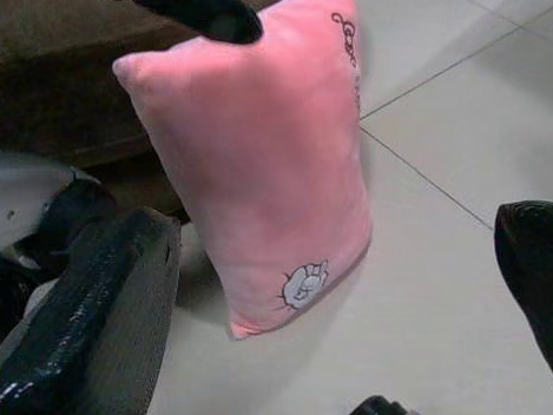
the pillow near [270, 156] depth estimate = 450 millimeters
